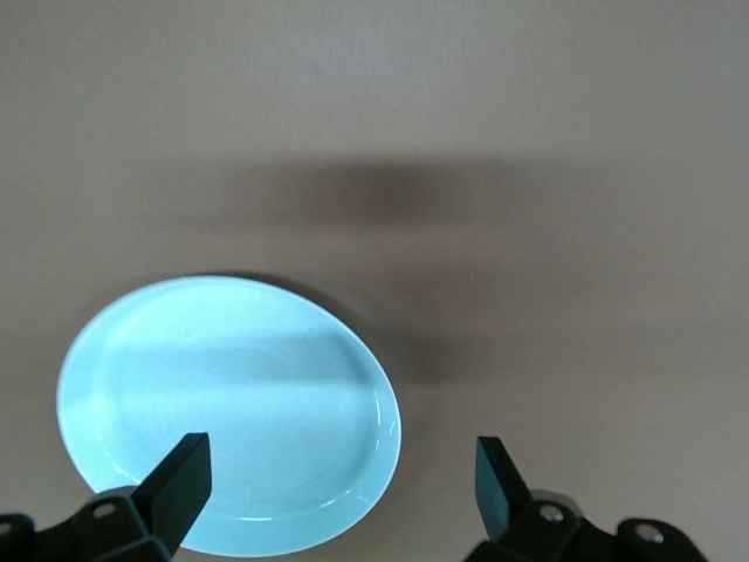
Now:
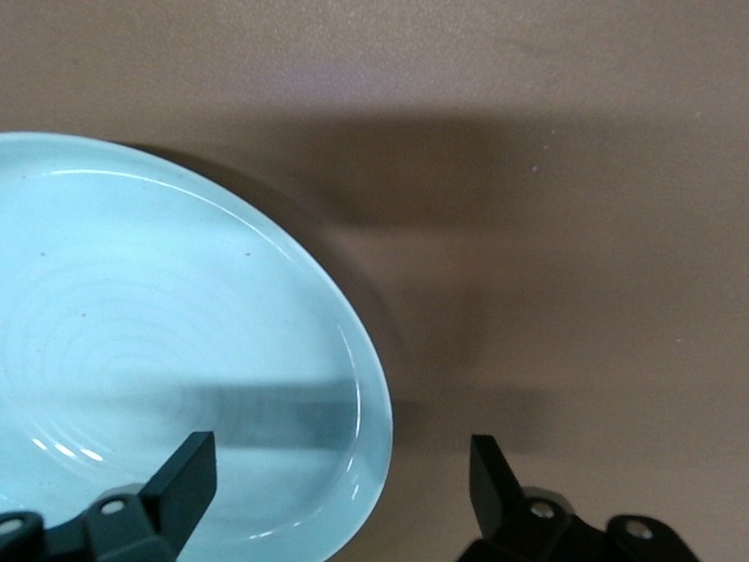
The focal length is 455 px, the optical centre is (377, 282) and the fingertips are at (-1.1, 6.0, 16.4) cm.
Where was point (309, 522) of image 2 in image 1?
[356, 488]
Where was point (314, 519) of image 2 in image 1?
[358, 485]
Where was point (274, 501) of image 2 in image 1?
[332, 479]
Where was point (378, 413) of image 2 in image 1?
[390, 412]
